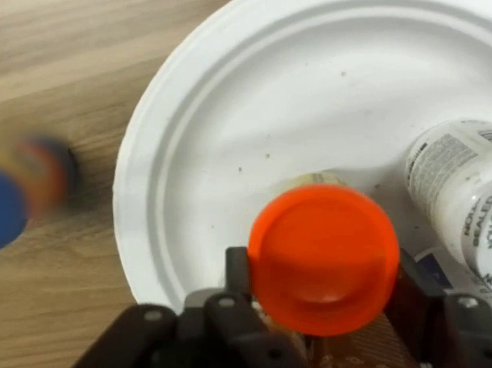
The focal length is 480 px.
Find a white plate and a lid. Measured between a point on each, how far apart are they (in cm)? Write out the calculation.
White plate: pixel (342, 59), depth ≈ 20.2 cm
Lid: pixel (322, 242), depth ≈ 15.3 cm
Gap in the image plane ≈ 7.6 cm
Depth gap = 20.2 − 15.3 = 4.9 cm
Straight-line distance = √(gap in the image plane² + depth gap²) = √(7.6² + 4.9²) = 9.0 cm
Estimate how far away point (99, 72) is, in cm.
21.5
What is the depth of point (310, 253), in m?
0.15
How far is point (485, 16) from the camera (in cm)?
17.6
